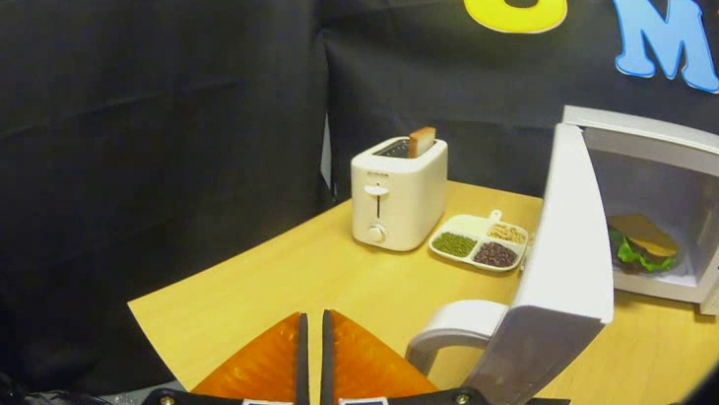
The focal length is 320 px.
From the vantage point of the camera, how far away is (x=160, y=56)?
558mm

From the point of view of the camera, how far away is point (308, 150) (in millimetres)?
971

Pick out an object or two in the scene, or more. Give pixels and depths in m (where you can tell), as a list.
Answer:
- wooden table (307, 275): 0.455 m
- food (643, 244)
- curved handle (454, 324)
- white toaster (399, 189): 0.455 m

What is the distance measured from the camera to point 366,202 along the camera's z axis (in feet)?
1.594

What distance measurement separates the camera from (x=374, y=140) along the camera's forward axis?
967 millimetres

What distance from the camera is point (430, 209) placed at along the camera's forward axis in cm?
53.3

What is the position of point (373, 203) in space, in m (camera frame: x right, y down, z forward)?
(0.022, 0.002, 0.480)

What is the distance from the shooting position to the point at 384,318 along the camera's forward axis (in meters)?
0.369

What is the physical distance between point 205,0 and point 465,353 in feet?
3.103

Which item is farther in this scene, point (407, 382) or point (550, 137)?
point (550, 137)

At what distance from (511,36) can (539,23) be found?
9.2cm

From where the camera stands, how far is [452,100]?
2.580 ft

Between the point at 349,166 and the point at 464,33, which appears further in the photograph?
the point at 349,166

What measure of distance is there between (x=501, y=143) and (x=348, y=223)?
1.534 ft

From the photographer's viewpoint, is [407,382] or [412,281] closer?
[407,382]

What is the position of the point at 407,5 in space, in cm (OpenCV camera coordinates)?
(15.6, -62.4, 73.8)

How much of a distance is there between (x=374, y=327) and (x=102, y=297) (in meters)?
0.704

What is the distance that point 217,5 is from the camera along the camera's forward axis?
60.7cm
